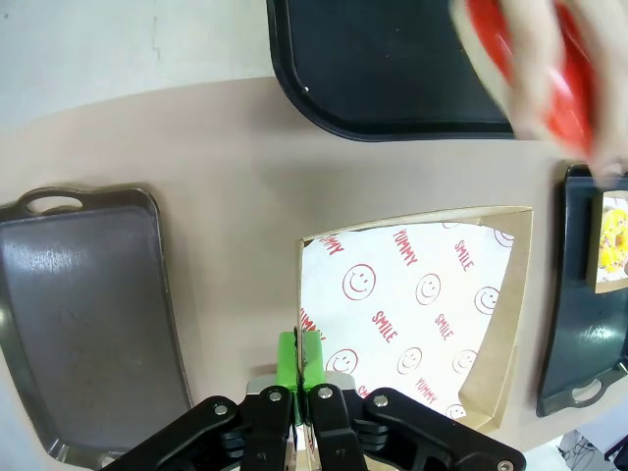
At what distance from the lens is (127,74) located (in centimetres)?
33.4

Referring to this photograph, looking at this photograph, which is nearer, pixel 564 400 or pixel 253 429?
pixel 253 429

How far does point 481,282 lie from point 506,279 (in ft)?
0.07

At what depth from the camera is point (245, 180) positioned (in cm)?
36.5

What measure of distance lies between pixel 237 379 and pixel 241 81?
0.34m

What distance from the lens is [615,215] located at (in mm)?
388

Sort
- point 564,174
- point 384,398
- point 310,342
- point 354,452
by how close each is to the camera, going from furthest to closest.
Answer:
point 564,174 → point 310,342 → point 384,398 → point 354,452

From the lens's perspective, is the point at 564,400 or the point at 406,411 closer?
the point at 406,411

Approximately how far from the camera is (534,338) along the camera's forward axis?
0.43 meters

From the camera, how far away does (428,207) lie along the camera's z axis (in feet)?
1.28

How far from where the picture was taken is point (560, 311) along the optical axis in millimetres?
415

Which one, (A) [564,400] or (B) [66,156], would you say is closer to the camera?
(B) [66,156]

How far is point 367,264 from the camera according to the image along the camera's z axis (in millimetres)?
155

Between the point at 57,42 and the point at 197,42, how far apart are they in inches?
7.68

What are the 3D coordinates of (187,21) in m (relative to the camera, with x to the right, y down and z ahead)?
(-0.135, -0.250, 0.332)

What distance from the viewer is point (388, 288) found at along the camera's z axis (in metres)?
0.16

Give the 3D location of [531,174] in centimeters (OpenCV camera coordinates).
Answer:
(28.9, -8.8, 39.1)

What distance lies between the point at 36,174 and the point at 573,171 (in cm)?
68.4

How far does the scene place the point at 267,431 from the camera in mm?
86

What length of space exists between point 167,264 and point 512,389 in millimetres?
507

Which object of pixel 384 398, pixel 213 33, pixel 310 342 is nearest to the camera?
pixel 384 398

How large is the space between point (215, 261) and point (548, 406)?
0.55m

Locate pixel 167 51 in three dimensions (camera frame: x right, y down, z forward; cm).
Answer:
(-15.5, -21.2, 33.5)
